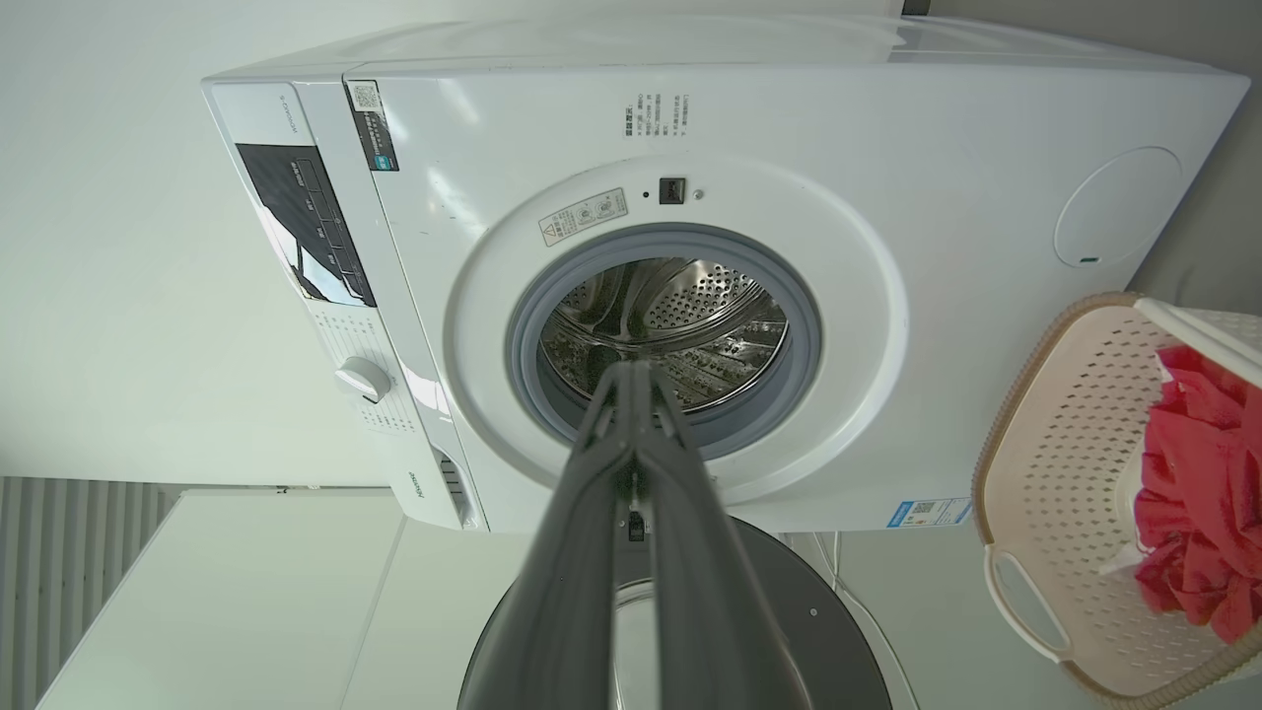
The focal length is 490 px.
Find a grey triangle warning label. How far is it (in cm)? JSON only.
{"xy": [602, 208], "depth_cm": 42.5}
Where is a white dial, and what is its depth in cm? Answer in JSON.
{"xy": [361, 378], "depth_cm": 51.8}
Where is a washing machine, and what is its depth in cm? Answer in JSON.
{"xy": [795, 205], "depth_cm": 42.2}
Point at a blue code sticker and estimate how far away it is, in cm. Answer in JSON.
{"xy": [922, 514], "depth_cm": 69.3}
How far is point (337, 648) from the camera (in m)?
1.331
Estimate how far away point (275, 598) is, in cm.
145.7
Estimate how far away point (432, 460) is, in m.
0.618
